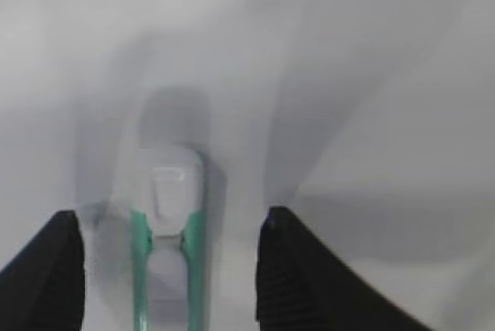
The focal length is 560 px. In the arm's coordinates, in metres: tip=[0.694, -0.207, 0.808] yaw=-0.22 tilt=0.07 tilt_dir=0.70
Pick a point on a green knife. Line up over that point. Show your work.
Green knife: at (170, 266)
Going straight down, the gripper lands at: (168, 225)
Error right in the picture ≈ 0.001 m
Error up in the picture ≈ -0.007 m
Picture right, in the arm's axes = (cos(yaw), sin(yaw)) = (cos(-0.22), sin(-0.22)) = (0.976, -0.218)
Picture up, in the arm's axes = (-sin(yaw), cos(yaw)) = (0.218, 0.976)
Move = error right × picture right + error up × picture up = 0.001 × (0.976, -0.218) + (-0.007) × (0.218, 0.976) = (-0.001, -0.007) m
Target = tip + move = (0.694, -0.207) + (-0.001, -0.007) = (0.693, -0.214) m
Distance to move = √((-0.001)² + (-0.007)²) = 0.007 m
Lined up before moving (within 0.02 m)? 0.007 < 0.02, so yes
